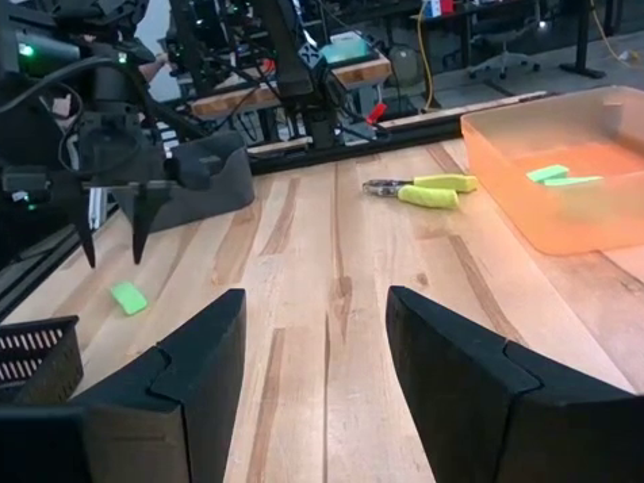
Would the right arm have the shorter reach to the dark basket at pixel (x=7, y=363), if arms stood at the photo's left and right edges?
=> no
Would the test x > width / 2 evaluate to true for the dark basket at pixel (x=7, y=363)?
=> no
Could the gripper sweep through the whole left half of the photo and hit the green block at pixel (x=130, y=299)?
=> yes
